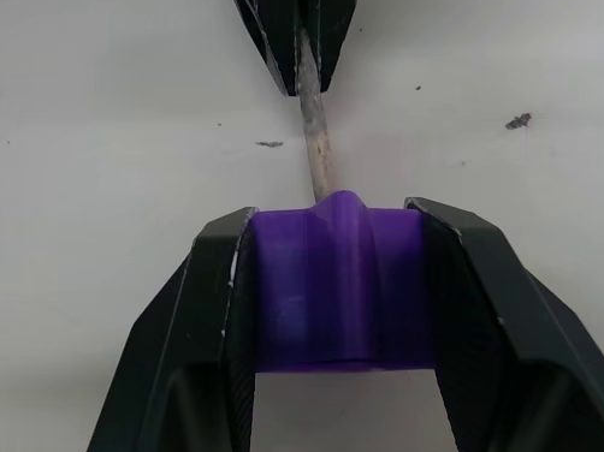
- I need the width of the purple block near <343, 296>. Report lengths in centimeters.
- Around 2.8 cm.
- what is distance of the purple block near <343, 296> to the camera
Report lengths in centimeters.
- Around 7.6 cm.
